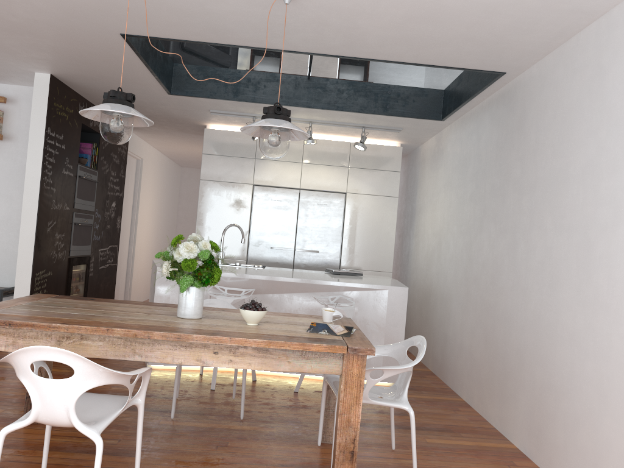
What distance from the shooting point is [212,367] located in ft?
15.5

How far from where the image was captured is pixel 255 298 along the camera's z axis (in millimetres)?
4645

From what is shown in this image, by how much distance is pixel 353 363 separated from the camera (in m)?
2.43

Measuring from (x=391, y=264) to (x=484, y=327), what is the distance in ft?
8.08

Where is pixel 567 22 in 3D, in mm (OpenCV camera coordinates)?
(1409, -1164, 2978)

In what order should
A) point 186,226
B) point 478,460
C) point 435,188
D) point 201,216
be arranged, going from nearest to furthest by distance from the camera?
point 478,460
point 435,188
point 201,216
point 186,226

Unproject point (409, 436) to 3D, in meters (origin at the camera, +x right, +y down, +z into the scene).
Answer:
(0.62, 1.29, 3.45)

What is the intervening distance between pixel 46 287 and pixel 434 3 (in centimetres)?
430

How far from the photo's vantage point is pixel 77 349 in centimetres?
239

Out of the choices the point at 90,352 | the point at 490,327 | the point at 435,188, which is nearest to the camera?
the point at 90,352

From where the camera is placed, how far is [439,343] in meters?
5.24

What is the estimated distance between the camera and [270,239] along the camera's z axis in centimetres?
648

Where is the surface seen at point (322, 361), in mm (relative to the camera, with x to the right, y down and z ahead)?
(45, 574, 2443)

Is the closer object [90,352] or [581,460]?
[90,352]

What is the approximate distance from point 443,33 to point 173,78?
9.58 ft

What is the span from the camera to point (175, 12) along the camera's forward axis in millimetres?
3287

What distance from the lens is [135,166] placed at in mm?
8098

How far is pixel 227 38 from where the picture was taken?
143 inches

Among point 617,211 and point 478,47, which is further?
point 478,47

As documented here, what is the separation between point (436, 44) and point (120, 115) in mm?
1991

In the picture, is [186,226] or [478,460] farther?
[186,226]

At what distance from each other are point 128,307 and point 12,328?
73 centimetres

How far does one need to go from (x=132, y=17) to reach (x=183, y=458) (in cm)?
265
